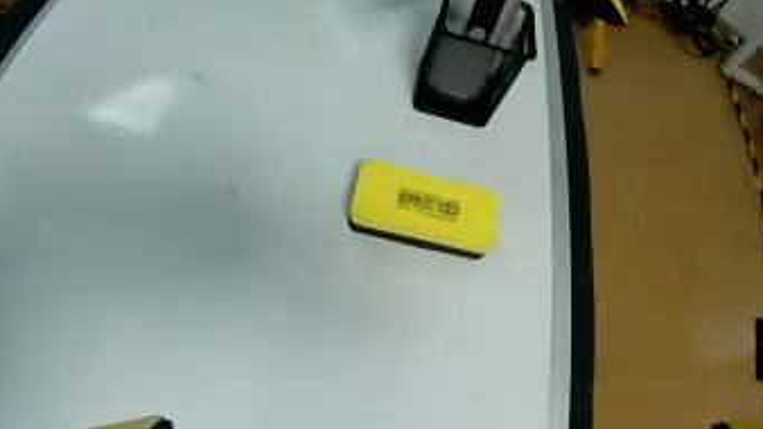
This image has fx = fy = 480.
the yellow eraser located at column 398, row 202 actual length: 10.9 centimeters
